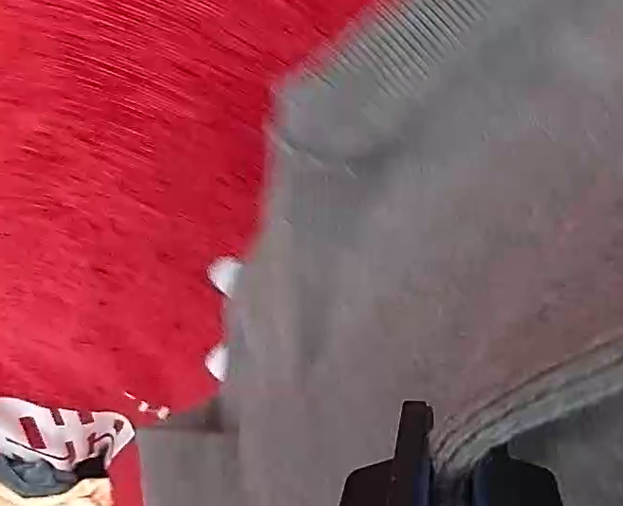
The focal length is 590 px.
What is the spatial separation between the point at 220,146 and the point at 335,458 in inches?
4.95

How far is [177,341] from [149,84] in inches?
8.18

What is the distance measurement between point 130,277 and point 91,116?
117 millimetres

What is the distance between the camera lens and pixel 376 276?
0.642 ft

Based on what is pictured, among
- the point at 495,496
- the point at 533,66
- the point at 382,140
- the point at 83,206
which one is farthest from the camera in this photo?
the point at 83,206

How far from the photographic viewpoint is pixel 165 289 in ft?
1.05

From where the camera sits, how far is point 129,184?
25.1 cm

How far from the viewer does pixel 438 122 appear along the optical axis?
7.07 inches

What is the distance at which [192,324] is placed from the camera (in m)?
0.35

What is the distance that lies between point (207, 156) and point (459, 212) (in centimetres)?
11.2

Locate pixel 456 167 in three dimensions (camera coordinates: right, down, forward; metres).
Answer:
(0.043, -0.026, 0.171)

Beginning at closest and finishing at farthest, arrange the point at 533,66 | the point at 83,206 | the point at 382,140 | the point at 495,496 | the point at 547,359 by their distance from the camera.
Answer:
the point at 495,496 → the point at 547,359 → the point at 533,66 → the point at 382,140 → the point at 83,206

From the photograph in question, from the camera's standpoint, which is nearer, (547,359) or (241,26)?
(547,359)

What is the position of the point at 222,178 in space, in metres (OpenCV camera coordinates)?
(-0.038, -0.031, 0.242)

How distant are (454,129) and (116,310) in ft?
0.83

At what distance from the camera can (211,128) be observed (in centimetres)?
22.0

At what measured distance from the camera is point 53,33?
186mm

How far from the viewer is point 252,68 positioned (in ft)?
0.64

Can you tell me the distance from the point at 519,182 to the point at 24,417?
630 millimetres

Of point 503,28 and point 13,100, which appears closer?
point 503,28

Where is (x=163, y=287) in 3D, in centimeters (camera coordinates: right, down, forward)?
(-8.3, 1.9, 31.8)

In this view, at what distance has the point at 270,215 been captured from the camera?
241 mm
